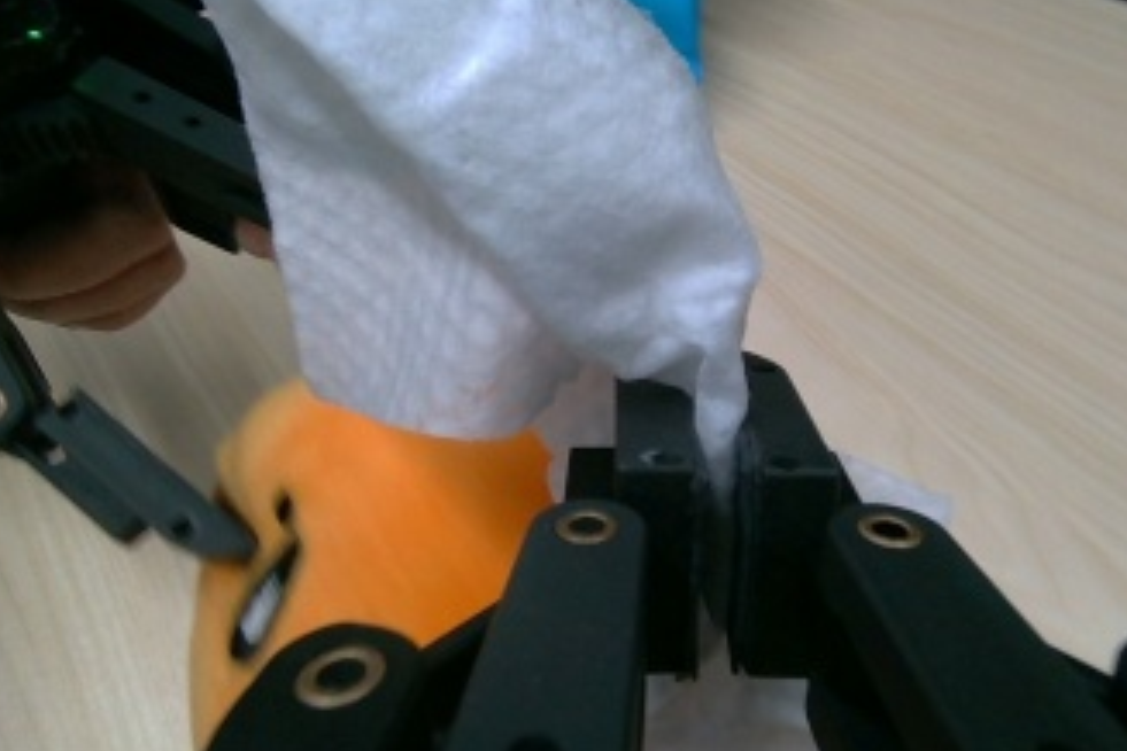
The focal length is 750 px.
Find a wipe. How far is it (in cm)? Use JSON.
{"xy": [515, 242], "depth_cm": 8.1}
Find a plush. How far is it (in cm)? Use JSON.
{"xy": [391, 511], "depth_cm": 11.6}
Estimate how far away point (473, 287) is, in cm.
9.2
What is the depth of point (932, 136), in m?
0.35
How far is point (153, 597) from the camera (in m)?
0.21
